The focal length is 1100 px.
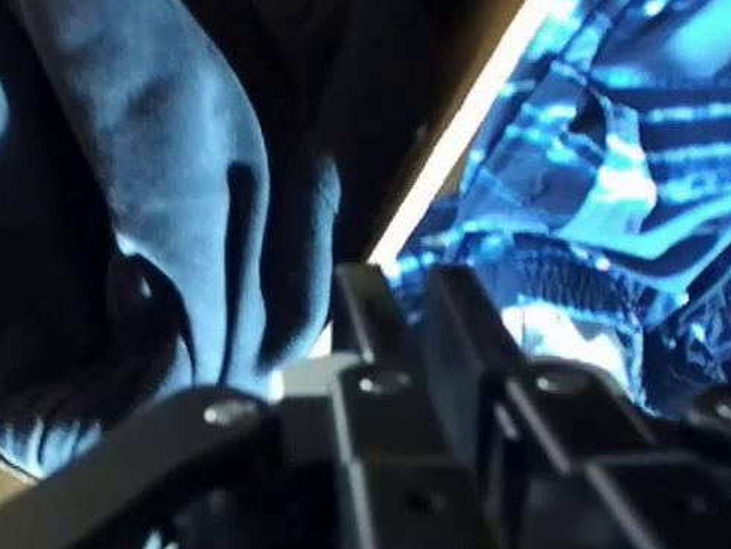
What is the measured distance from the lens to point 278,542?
0.406 feet

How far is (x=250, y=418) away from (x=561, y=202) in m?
0.553

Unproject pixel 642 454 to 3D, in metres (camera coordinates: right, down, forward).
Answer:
(0.027, 0.018, 0.115)

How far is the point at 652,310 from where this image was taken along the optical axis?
2.321 feet

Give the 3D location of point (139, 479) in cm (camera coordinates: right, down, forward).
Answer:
(-2.3, 2.1, 10.8)

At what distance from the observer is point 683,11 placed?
2.201 feet

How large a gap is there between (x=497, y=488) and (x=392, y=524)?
46mm

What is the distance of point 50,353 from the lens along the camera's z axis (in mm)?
442

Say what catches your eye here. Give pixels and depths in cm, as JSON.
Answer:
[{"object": "shiny blue garment", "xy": [649, 77], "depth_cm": 67.4}]

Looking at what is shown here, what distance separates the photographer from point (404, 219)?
16.42 inches

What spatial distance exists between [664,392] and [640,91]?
7.45 inches

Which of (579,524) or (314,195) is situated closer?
(579,524)

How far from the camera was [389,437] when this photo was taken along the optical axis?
0.392 feet

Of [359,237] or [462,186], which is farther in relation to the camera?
[462,186]

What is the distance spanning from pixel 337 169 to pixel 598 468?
325 mm

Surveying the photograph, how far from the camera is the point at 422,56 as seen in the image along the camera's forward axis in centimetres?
44.5

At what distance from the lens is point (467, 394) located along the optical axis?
0.154m

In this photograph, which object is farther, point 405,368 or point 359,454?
point 405,368
